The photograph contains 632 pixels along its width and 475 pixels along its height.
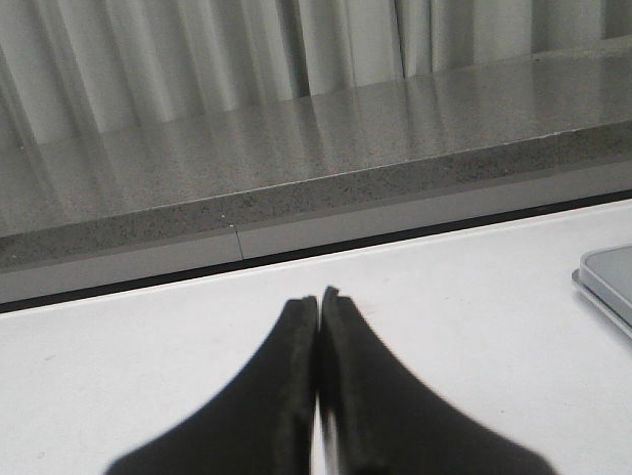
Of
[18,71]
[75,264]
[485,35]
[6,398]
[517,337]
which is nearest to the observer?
[517,337]

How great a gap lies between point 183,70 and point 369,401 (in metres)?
1.164

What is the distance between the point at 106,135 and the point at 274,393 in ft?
3.755

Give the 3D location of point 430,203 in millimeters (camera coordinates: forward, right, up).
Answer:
(580, 132, 40)

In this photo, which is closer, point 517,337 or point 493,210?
point 517,337

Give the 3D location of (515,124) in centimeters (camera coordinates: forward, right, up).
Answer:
(60.6, 24.3, 13.7)

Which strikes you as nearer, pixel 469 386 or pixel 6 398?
pixel 469 386

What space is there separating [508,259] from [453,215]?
97 millimetres

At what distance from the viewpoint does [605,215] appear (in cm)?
56.3

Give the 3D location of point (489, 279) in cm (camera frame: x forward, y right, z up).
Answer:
(48.7, 16.7, -4.1)

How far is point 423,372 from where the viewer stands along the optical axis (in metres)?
0.392

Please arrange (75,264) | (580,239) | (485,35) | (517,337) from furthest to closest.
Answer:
(485,35) → (75,264) → (580,239) → (517,337)

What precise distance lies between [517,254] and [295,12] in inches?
31.67

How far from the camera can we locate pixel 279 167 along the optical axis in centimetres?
61.9

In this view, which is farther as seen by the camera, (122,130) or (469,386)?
(122,130)

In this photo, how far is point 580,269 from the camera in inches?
16.46

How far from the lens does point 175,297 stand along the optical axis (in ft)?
1.859

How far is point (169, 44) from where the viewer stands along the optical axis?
109.0 centimetres

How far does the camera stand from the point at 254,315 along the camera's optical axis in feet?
1.655

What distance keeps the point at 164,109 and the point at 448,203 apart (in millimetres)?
779

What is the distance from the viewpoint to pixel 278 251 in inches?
23.60

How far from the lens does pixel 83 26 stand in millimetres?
1049

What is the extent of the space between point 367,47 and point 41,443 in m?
0.969
